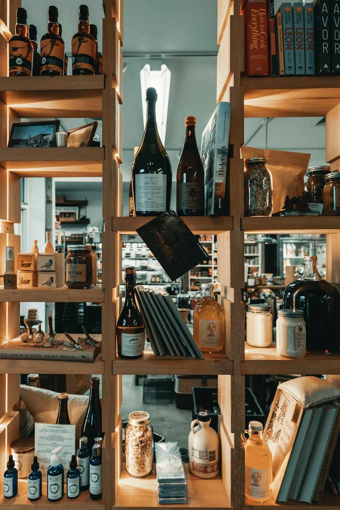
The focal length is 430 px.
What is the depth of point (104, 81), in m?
1.178
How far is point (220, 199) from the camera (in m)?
1.153
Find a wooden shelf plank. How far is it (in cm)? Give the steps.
Pixel: (190, 222)
Edges: (112, 223), (232, 224)
Size in the image = √((232 − 112)² + (224 − 223)²) = 120 px
True size ≈ 32.9 cm
Depth = focal length × true size ÷ size in the image = 430 × 32.9 ÷ 120 = 117.9 cm
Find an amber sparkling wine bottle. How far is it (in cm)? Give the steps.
Pixel: (151, 167)
Edges: (151, 87), (151, 215)
Size in the image = 215 − 87 = 128 px
True size ≈ 37.0 cm
Depth = focal length × true size ÷ size in the image = 430 × 37.0 ÷ 128 = 124.3 cm
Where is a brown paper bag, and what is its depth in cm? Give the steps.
Pixel: (282, 171)
Edges: (245, 145), (299, 196)
Size in the image = √((299 − 245)² + (196 − 145)²) = 74 px
True size ≈ 22.3 cm
Depth = focal length × true size ÷ size in the image = 430 × 22.3 ÷ 74 = 129.6 cm
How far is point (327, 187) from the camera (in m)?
1.209
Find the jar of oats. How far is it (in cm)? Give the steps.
Pixel: (138, 444)
Edges: (138, 411), (139, 477)
Size in the image = √((139 − 138)² + (477 − 411)²) = 66 px
True size ≈ 19.8 cm
Depth = focal length × true size ÷ size in the image = 430 × 19.8 ÷ 66 = 129.0 cm
